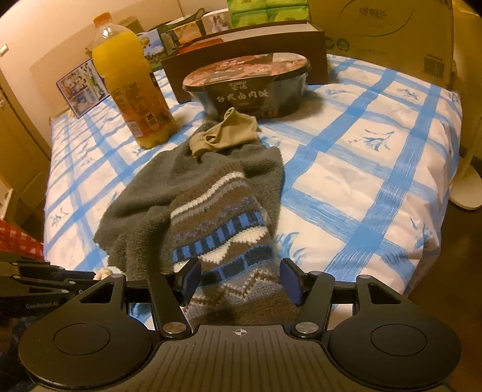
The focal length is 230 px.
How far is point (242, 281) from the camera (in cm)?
16.1
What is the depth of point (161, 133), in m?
0.376
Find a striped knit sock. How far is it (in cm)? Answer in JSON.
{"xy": [218, 223], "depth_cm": 19.1}
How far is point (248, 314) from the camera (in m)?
0.143
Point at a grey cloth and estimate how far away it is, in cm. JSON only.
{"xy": [176, 168], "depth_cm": 30.2}
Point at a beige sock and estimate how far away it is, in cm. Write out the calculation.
Pixel: (238, 128)
Opposite edges: (190, 139), (256, 120)
Apparent size = √((256 − 190)² + (139 − 120)²) = 69 px
Real size ≈ 9.7 cm
Distance from the camera = focal length × real size / apparent size = 230 × 9.7 / 69 = 32.3 cm
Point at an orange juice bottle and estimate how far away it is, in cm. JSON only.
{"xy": [117, 53], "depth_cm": 25.2}
